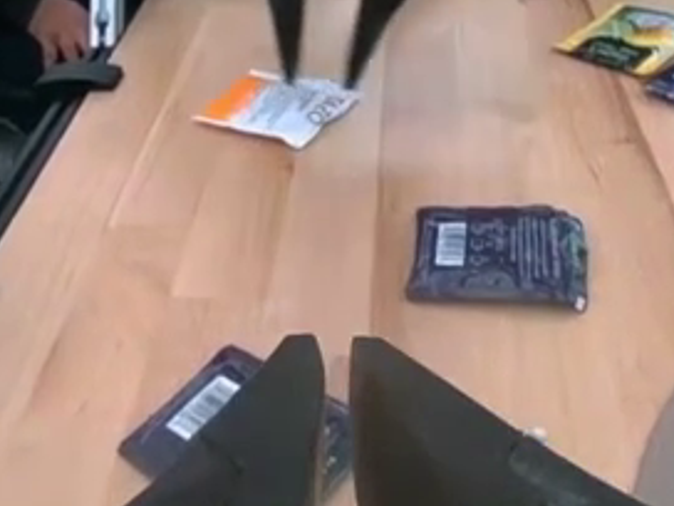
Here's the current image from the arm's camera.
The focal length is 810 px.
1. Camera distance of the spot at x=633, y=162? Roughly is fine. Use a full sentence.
In camera coordinates, the spot at x=633, y=162 has a depth of 42 cm.
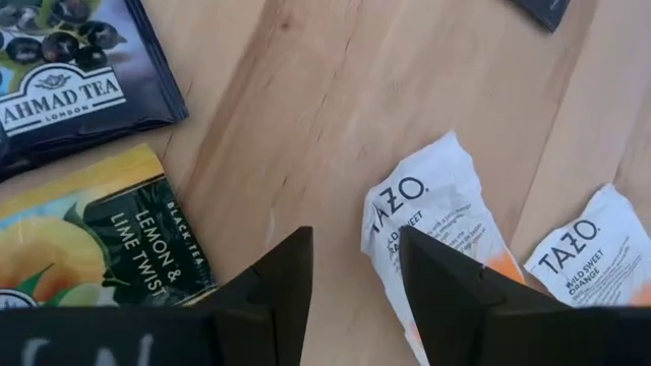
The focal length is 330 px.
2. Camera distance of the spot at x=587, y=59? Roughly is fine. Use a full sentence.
In camera coordinates, the spot at x=587, y=59 has a depth of 16 cm.
